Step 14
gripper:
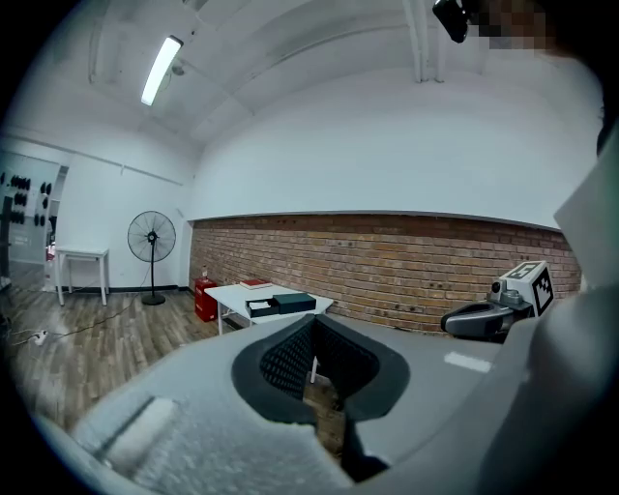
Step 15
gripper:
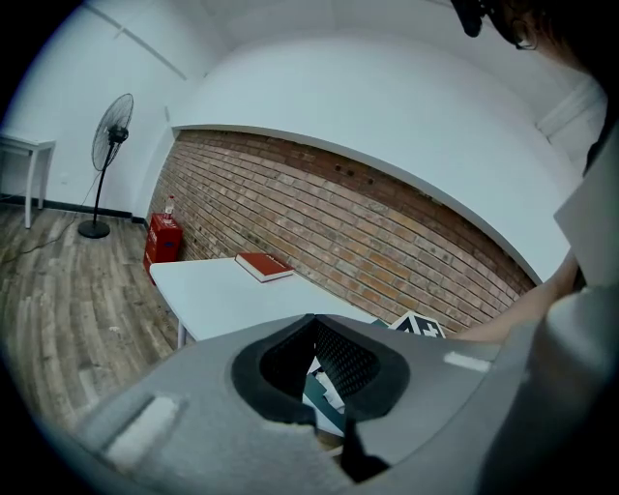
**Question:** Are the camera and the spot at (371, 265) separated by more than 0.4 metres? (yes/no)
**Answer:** Yes

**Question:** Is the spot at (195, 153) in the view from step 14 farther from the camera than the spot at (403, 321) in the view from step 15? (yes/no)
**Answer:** Yes

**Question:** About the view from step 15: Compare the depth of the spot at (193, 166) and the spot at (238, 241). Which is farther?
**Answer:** The spot at (193, 166)

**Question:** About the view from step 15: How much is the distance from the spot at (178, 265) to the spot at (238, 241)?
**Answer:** About 0.58 metres

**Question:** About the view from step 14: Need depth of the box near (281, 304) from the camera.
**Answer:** About 0.77 metres

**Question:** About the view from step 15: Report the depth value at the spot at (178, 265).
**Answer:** About 0.33 metres

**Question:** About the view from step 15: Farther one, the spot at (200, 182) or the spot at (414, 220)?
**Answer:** The spot at (200, 182)

